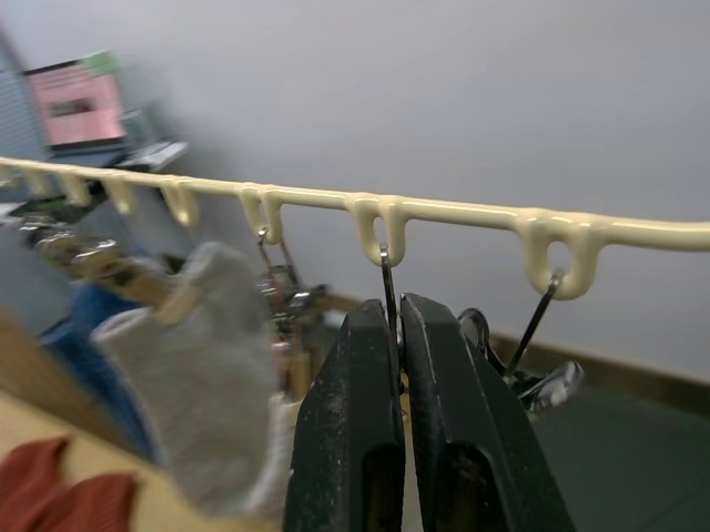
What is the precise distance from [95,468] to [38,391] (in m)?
0.161

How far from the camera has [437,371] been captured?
7.0cm

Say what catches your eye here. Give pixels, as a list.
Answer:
- empty clip [538, 377]

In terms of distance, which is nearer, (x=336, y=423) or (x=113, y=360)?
(x=336, y=423)

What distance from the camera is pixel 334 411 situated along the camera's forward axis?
0.213 ft

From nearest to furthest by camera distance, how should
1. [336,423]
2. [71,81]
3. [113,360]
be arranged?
[336,423] < [113,360] < [71,81]

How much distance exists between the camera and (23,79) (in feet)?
3.800

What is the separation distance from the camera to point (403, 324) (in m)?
0.092

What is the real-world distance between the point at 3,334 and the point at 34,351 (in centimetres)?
3.5

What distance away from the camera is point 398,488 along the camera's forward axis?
62 mm

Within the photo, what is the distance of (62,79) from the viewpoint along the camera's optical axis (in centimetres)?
111.8

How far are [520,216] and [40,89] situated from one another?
144.9cm

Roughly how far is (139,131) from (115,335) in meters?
1.076

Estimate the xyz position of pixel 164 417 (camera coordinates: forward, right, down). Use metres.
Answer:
(0.197, -0.087, 0.070)

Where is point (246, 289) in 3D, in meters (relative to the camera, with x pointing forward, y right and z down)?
(0.208, -0.052, 0.013)

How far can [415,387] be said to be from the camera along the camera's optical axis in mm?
74

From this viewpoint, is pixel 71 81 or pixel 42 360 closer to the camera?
pixel 42 360

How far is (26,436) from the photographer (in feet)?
1.268
